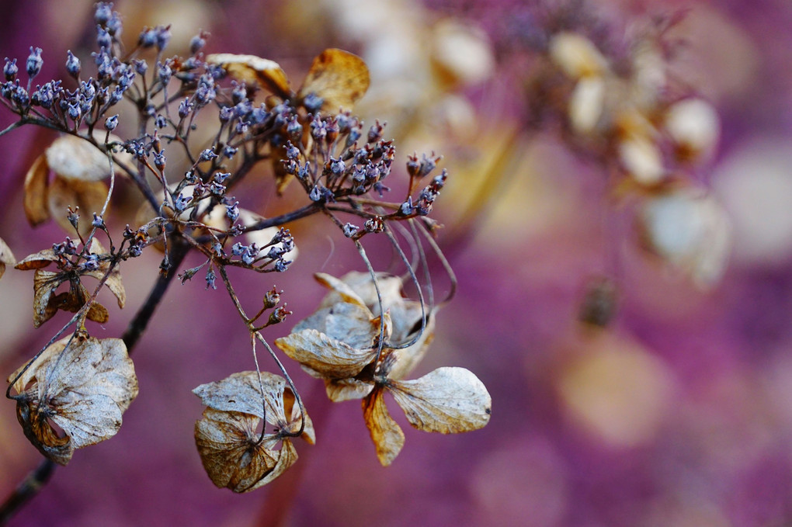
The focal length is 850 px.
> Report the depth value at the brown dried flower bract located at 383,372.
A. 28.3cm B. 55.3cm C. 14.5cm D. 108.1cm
C. 14.5cm
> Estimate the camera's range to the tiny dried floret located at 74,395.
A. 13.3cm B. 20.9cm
A. 13.3cm
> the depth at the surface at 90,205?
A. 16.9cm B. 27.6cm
A. 16.9cm
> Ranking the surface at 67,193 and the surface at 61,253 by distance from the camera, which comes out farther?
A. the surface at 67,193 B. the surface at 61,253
A. the surface at 67,193
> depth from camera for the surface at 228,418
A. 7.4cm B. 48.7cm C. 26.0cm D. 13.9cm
D. 13.9cm
